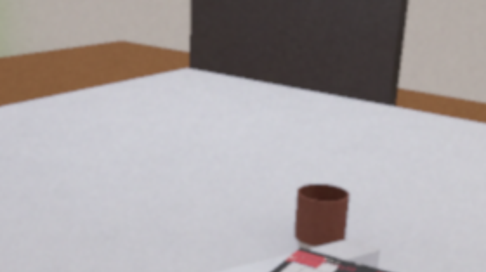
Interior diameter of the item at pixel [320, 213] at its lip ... 4.7 cm
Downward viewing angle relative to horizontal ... 16 deg
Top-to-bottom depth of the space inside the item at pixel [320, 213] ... 4.2 cm
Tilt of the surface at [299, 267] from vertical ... 90 deg
